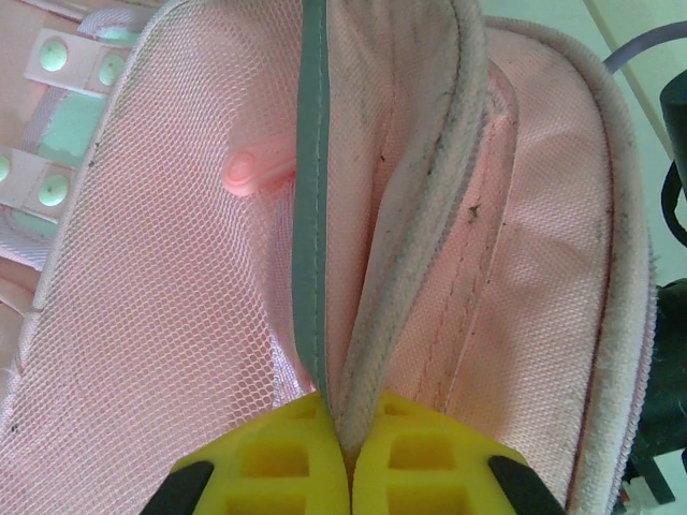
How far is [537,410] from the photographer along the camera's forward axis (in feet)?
0.304

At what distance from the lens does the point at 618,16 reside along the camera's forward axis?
1.851ft

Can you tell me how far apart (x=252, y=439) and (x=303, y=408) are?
0.044 ft

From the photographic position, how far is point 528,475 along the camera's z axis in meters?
0.059

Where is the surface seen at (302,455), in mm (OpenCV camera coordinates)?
(-7, 33, 69)

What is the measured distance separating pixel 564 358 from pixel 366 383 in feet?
0.160

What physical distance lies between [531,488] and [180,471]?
0.161 feet

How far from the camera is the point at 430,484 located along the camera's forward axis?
0.191ft

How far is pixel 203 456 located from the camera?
0.065 metres

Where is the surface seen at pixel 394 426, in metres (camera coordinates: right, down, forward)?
(0.009, 0.030, 0.074)

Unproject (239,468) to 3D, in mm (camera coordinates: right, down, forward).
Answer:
(-16, 31, 62)

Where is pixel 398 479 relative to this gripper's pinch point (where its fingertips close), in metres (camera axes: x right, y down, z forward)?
(0.006, -0.004, -0.035)

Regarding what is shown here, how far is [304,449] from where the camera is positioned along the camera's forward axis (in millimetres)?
70

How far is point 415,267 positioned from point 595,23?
0.653 meters

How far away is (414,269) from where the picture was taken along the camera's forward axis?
7.6 cm

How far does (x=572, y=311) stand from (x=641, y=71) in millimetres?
628

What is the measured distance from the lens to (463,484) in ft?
0.190

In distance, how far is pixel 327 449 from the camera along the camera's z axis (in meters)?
0.067
